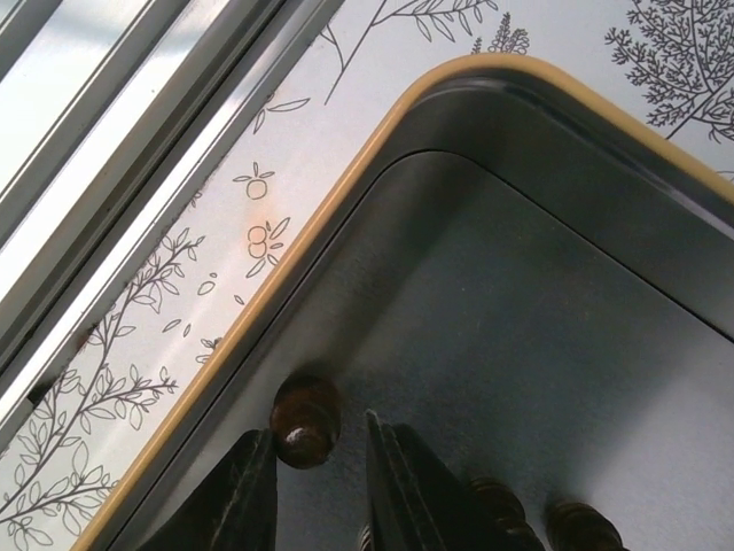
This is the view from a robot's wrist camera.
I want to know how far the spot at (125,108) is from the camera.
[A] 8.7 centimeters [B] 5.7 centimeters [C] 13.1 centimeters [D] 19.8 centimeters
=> C
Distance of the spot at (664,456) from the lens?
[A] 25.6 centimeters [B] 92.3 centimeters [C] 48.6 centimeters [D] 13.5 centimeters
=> D
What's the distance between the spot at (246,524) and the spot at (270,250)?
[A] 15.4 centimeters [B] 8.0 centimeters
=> B
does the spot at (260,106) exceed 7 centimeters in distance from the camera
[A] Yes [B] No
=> A
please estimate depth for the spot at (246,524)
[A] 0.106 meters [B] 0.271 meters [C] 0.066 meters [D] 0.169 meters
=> C
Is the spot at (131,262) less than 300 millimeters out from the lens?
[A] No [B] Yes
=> B
